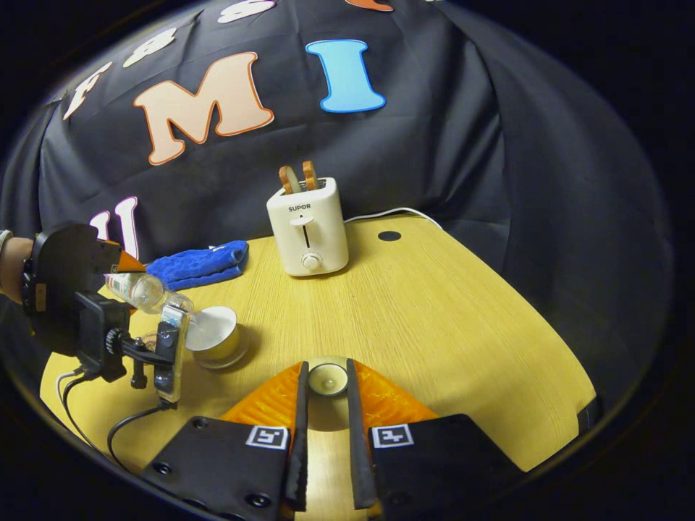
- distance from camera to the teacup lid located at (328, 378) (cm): 12
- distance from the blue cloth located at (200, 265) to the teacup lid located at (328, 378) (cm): 48
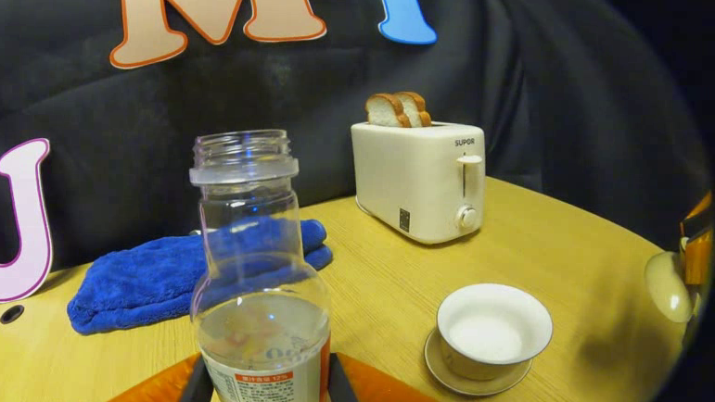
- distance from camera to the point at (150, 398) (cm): 6
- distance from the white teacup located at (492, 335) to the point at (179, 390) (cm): 21
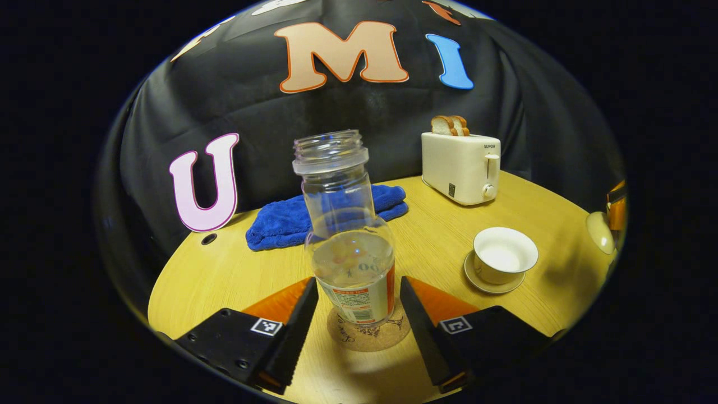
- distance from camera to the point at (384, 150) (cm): 49
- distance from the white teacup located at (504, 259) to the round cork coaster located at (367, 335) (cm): 19
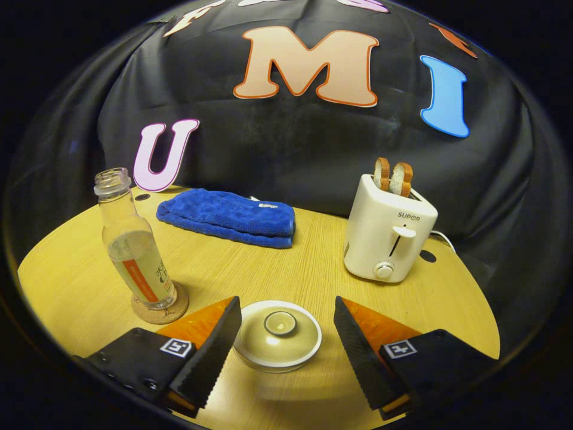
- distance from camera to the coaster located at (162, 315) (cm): 18
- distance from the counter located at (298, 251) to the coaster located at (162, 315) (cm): 28
